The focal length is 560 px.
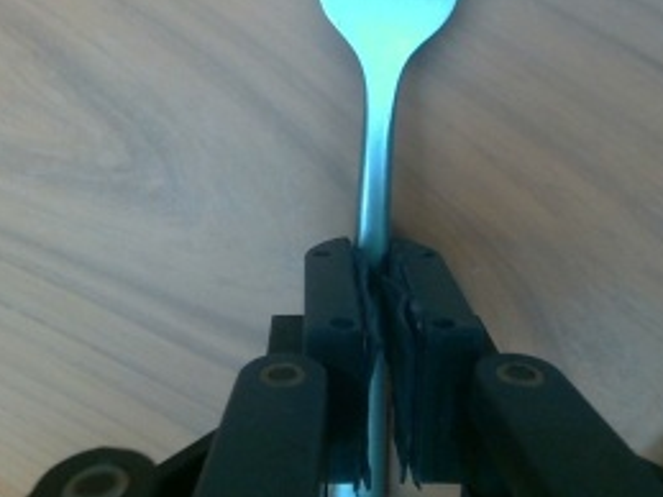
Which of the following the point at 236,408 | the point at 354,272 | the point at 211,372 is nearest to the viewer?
the point at 236,408

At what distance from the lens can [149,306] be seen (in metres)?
0.127

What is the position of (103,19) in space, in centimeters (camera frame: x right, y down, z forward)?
(-4.5, -4.5, 10.9)

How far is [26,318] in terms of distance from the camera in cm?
13.4

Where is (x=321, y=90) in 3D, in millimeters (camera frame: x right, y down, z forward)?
(-2, -30, 107)

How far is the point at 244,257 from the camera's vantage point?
11.9 cm

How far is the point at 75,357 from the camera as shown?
5.29 inches

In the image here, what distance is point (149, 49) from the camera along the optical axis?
0.360ft

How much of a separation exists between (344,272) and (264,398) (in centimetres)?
2.6

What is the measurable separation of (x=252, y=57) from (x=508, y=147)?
0.168 feet

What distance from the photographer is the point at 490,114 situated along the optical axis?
10.2 cm

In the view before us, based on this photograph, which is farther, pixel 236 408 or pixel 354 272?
pixel 354 272

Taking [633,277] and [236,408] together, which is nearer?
[236,408]

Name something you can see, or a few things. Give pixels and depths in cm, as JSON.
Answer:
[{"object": "silver metal fork", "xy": [377, 98], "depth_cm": 8.9}]

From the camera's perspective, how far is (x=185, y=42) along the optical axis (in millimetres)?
108

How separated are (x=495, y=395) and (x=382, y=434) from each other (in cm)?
3.5

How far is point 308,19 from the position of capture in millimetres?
103

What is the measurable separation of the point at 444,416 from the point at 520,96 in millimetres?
59
